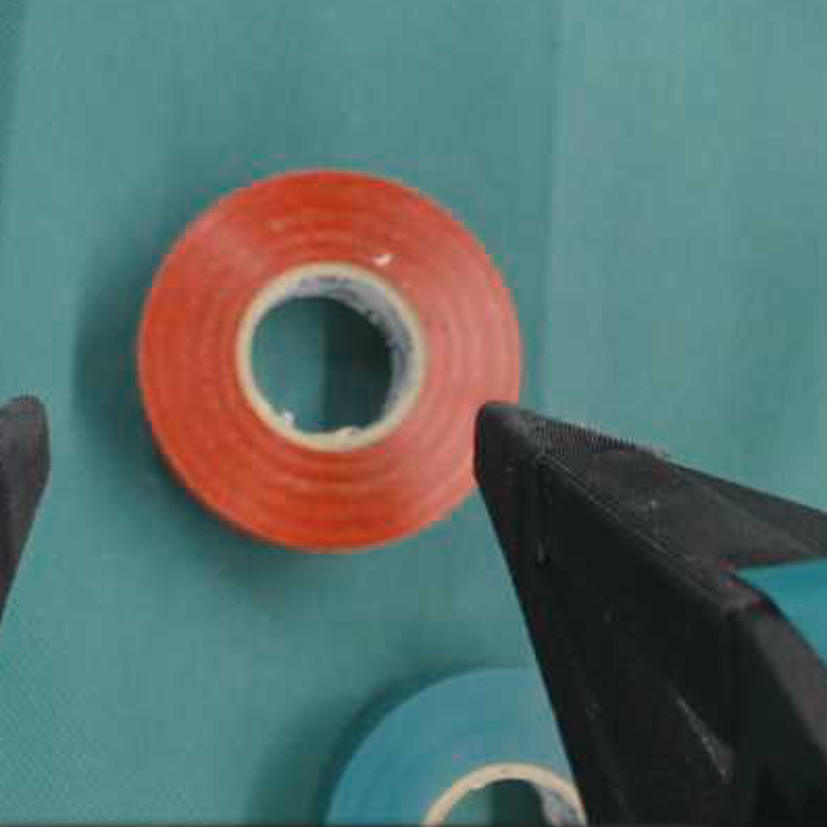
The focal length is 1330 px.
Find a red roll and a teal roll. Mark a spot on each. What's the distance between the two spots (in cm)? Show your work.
Red roll: at (357, 240), depth: about 25.6 cm
Teal roll: at (482, 730), depth: about 24.5 cm
Offset across the image: about 9.4 cm
Depth offset = 25.6 - 24.5 = 1.1 cm
Straight-line distance = sqrt(offset across the image^2 + depth offset^2) = sqrt(9.4^2 + 1.1^2) = 9.5 cm
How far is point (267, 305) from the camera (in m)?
0.257
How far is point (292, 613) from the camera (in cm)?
26.1
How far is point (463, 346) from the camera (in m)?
0.255
